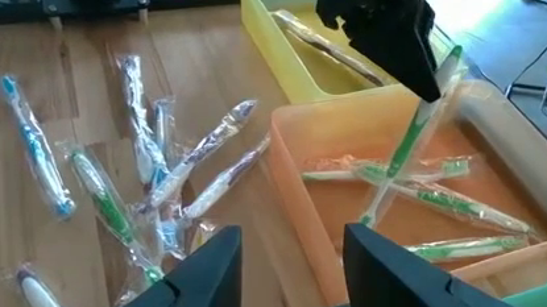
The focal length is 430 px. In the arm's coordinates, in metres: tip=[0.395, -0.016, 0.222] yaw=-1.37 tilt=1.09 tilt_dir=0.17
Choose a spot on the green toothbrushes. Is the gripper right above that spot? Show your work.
Green toothbrushes: at (448, 206)
Spot straight below the gripper: below the image
Gap right in the image ≈ 0.183 m
Gap up in the image ≈ 0.182 m
Image right, in the arm's axes = (cos(yaw), sin(yaw)) = (cos(-1.37), sin(-1.37)) = (0.199, -0.980)
Image up, in the arm's axes = (-sin(yaw), cos(yaw)) = (0.980, 0.199)
Move = gap right · image right + gap up · image up = 0.183 · (0.199, -0.980) + 0.182 · (0.980, 0.199) = (0.215, -0.143) m
New position = tip + move = (0.395, -0.016) + (0.215, -0.143) = (0.610, -0.159) m
Distance to move = √(0.215² + (-0.143)²) = 0.258 m
Lined up (within 0.02 m)? 0.258 ≥ 0.02, so no
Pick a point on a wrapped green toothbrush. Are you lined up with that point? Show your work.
Wrapped green toothbrush: at (411, 141)
Spot straight below the gripper: below the image
Gap right in the image ≈ 0.127 m
Gap up in the image ≈ 0.197 m
Image right, in the arm's axes = (cos(yaw), sin(yaw)) = (cos(-1.37), sin(-1.37)) = (0.199, -0.980)
Image up, in the arm's axes = (-sin(yaw), cos(yaw)) = (0.980, 0.199)
Move = gap right · image right + gap up · image up = 0.127 · (0.199, -0.980) + 0.197 · (0.980, 0.199) = (0.218, -0.085) m
New position = tip + move = (0.395, -0.016) + (0.218, -0.085) = (0.613, -0.101) m
Distance to move = √(0.218² + (-0.085)²) = 0.234 m
Lined up (within 0.02 m)? 0.234 ≥ 0.02, so no
